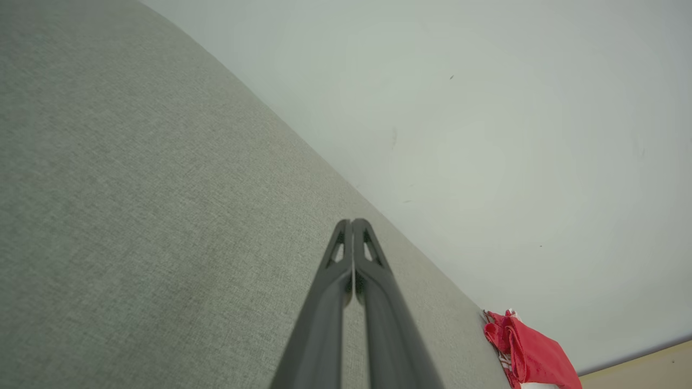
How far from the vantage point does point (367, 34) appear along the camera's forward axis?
498 millimetres

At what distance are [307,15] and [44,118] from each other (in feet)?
1.486

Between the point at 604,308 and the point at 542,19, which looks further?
the point at 604,308

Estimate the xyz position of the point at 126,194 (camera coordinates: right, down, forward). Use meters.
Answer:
(-0.131, 0.005, 0.158)

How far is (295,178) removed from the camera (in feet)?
0.983

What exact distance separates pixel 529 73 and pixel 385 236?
447 millimetres

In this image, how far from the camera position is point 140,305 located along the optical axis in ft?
0.436

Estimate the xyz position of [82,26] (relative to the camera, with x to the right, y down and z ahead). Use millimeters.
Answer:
(-224, -137, 216)

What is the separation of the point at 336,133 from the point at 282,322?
0.477 m

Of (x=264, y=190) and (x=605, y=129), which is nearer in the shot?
(x=264, y=190)

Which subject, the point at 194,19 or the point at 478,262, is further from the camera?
the point at 478,262

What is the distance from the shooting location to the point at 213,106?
27.6 cm

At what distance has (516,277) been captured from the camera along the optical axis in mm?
803

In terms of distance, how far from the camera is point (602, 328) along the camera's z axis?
885 millimetres

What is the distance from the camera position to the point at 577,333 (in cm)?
90.7

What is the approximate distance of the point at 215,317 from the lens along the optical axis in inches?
6.10

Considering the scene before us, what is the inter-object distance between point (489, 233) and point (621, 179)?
327 mm
